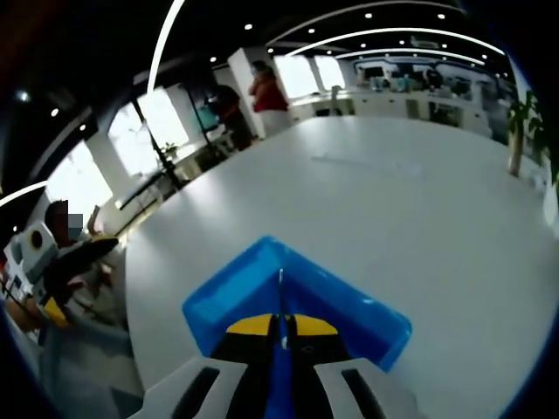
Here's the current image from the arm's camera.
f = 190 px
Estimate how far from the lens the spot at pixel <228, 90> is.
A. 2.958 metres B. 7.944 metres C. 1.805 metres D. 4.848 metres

C

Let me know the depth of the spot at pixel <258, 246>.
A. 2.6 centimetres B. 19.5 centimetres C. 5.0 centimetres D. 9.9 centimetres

B

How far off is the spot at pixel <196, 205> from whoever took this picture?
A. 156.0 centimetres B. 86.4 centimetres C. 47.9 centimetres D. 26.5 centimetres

C

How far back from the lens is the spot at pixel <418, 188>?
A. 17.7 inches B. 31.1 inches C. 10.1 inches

C

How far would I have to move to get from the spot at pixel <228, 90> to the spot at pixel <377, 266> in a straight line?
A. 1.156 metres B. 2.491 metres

B

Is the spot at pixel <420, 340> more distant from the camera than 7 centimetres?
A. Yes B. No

A

